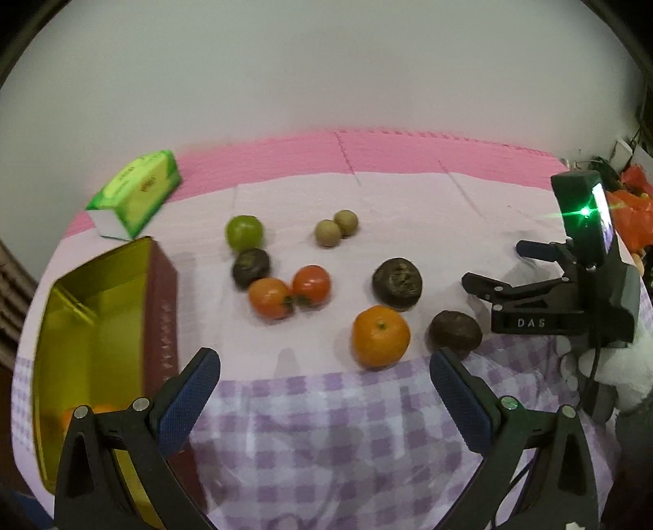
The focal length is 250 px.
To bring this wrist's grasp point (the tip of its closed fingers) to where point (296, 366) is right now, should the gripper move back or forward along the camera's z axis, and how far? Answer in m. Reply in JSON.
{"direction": "forward", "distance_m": 0.039}

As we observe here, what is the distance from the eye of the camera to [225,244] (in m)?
0.242

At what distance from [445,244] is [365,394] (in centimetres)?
16.7

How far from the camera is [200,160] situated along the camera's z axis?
0.366 m

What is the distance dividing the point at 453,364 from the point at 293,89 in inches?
16.75

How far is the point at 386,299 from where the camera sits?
18.8cm

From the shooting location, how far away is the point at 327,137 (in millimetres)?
378

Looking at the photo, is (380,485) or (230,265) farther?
(230,265)

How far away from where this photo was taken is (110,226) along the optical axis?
242mm

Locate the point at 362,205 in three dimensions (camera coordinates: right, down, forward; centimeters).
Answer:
(4.2, -8.0, 27.1)

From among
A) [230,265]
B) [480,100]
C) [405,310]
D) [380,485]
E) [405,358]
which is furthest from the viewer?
[480,100]

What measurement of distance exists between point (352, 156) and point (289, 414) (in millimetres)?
336

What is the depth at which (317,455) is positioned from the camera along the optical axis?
132mm

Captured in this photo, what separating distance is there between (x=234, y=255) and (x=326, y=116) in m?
0.302

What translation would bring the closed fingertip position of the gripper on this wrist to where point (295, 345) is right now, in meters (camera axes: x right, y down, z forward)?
(-0.021, 0.015, 0.049)

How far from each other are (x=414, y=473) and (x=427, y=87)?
1.711ft

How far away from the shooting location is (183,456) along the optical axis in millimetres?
114

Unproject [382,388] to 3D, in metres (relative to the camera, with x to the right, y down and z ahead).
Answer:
(0.040, 0.076, 0.159)

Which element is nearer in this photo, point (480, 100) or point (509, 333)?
point (509, 333)

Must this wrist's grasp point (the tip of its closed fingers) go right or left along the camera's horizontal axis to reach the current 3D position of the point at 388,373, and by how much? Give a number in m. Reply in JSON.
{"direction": "right", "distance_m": 0.045}

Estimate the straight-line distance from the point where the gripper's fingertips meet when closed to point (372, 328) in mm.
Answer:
38

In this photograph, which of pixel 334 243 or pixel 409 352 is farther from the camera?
pixel 334 243

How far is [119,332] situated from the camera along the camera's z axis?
7.09 inches

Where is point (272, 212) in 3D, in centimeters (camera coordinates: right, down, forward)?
(-5.8, -7.2, 26.8)

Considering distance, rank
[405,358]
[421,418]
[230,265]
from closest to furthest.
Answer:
[421,418] → [405,358] → [230,265]

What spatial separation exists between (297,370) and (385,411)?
0.068 metres

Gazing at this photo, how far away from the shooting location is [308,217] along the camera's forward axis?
26.0 cm
